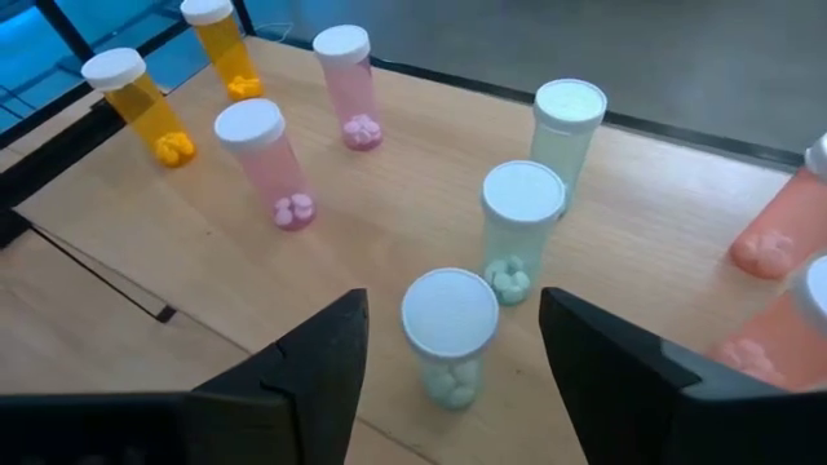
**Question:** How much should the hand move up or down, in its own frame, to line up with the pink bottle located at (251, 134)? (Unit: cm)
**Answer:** 3.5 up

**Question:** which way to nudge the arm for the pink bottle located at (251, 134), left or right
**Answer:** left

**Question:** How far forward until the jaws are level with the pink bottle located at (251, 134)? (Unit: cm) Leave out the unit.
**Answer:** 6.8

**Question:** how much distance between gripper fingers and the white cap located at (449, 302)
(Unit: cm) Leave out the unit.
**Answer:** 0.5

